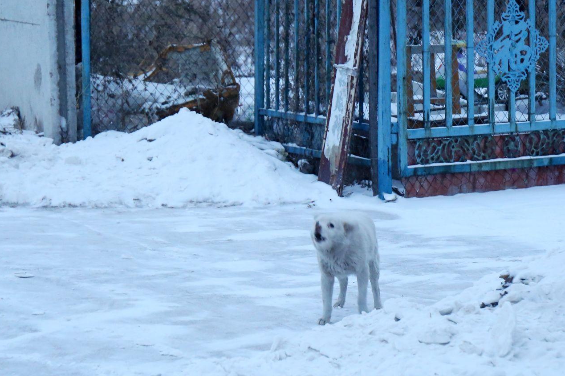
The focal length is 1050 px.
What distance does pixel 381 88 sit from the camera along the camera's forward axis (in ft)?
30.2

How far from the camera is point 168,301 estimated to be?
20.3ft

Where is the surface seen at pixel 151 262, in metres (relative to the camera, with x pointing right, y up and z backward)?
(-0.89, -0.51, -7.18)

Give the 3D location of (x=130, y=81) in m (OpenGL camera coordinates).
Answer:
(-1.68, 1.18, -11.75)

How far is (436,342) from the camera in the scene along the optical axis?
15.6 ft

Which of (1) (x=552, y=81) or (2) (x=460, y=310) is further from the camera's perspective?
(1) (x=552, y=81)

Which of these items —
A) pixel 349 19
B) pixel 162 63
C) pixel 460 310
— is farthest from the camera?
pixel 162 63

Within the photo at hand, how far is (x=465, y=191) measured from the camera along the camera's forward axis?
31.7 feet

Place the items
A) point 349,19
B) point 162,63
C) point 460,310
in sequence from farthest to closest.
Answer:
point 162,63 → point 349,19 → point 460,310

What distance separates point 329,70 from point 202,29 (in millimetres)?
3121

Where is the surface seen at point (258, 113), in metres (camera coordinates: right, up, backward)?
(-0.26, 0.80, -11.37)

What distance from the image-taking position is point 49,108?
11057 mm

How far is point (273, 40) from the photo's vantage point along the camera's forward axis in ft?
36.4

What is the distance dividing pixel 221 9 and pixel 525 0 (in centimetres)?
451

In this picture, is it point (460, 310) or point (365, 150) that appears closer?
point (460, 310)

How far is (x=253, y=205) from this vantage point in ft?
29.9

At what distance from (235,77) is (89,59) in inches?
85.9

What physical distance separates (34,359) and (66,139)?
6153 millimetres

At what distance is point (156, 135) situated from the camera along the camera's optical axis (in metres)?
10.4

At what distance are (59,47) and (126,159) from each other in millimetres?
1623

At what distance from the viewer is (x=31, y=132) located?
38.1ft

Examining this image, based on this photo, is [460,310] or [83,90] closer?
[460,310]

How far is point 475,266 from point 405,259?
515 millimetres
